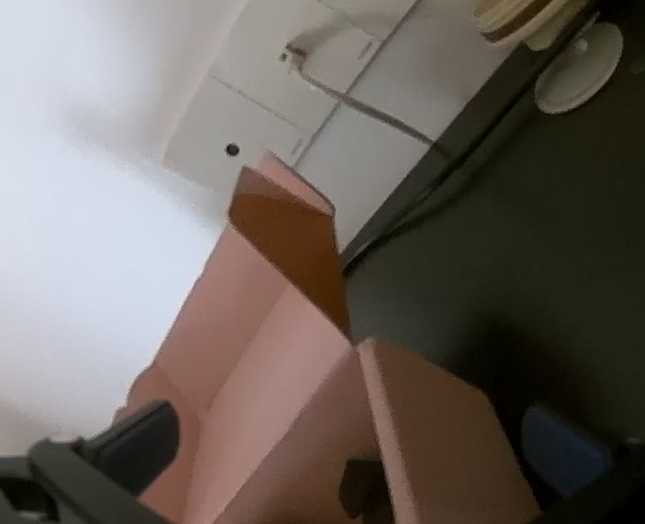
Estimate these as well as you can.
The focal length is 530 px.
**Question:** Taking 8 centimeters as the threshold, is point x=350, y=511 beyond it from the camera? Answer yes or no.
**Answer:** Yes.

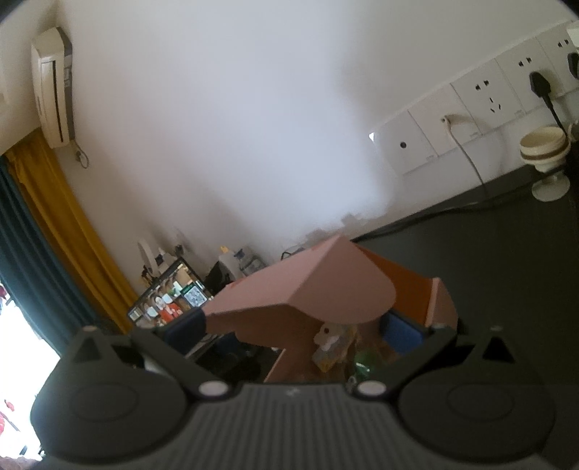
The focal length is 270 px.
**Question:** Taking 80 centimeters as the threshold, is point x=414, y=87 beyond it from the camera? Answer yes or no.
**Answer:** No.

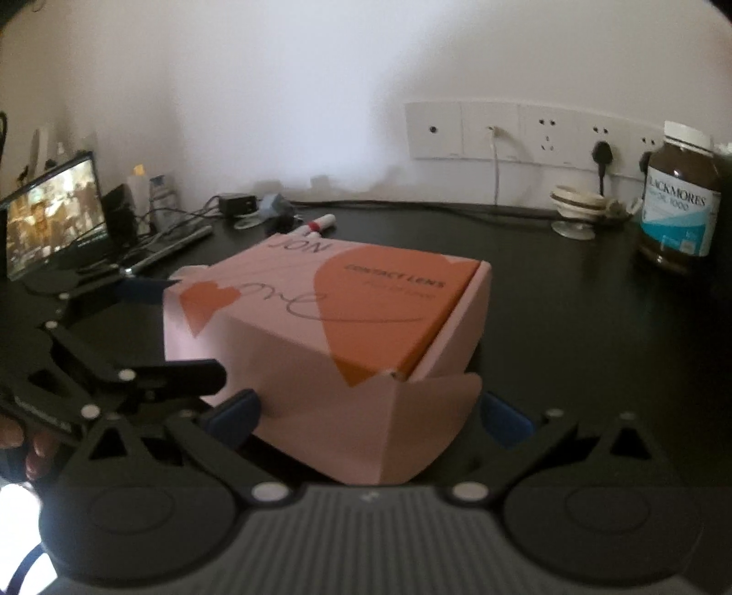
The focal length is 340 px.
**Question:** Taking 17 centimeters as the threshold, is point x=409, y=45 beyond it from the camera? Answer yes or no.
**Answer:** Yes.

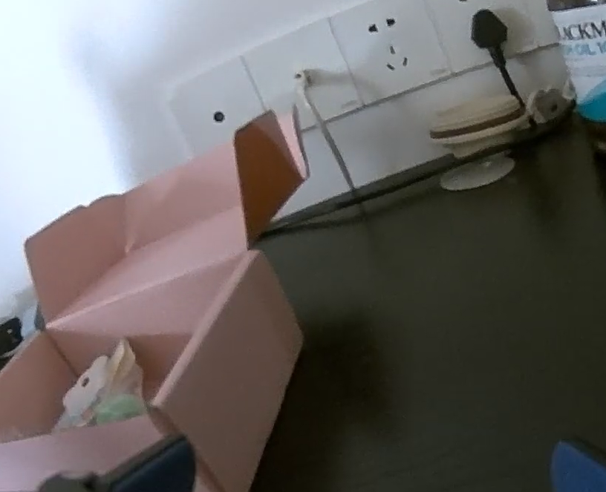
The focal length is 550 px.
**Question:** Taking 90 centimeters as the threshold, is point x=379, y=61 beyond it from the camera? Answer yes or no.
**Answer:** No.

